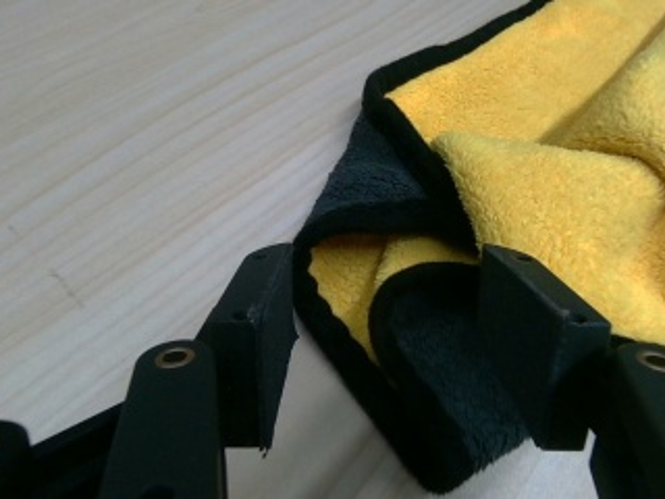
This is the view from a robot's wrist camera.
<question>Need depth of the cloth at 616,156 from the camera. (in inches) Roughly is fine. Digits only.</question>
<answer>6</answer>
<question>how far is it the cloth at 616,156 to the spot at pixel 393,34
(in inches) Roughly is fine. Digits only.</question>
<answer>5</answer>
<question>I'd like the distance from the camera to the spot at pixel 102,132. (in inches) Roughly is fine. Digits only.</question>
<answer>7</answer>
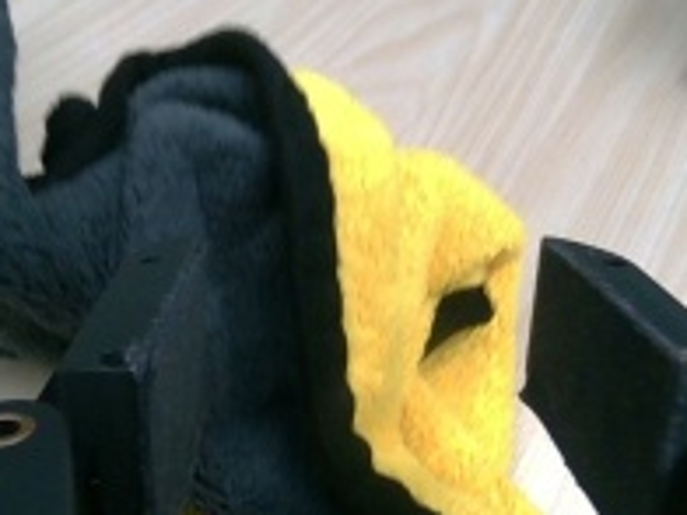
<question>Need depth of the bunched cloth at 264,334 from the camera. (in inches) Roughly is fine. Digits only.</question>
<answer>5</answer>
<question>how far is it the spot at pixel 541,495 to the bunched cloth at 264,334
(in inches) Roughly is fine. Digits only.</question>
<answer>4</answer>
<question>I'd like the distance from the camera to the spot at pixel 261,257. (in inches) Roughly is fine. Digits only.</question>
<answer>5</answer>
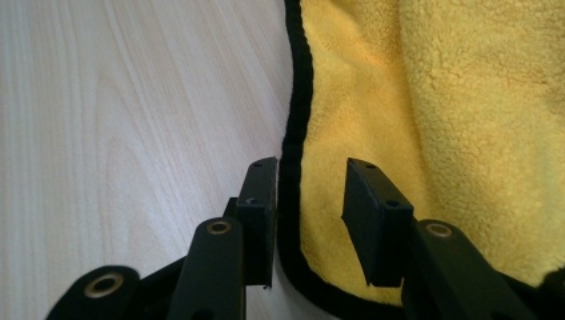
<question>Need depth of the black hem at 293,166 from the camera. (in inches) Roughly is fine. Digits only.</question>
<answer>4</answer>
<question>how far is it the black hem at 293,166 to the spot at pixel 51,228
(in inches) Roughly is fine. Digits only.</question>
<answer>4</answer>
<question>I'd like the distance from the camera to the spot at pixel 303,191. (in inches) Roughly is fine. Digits only.</question>
<answer>4</answer>
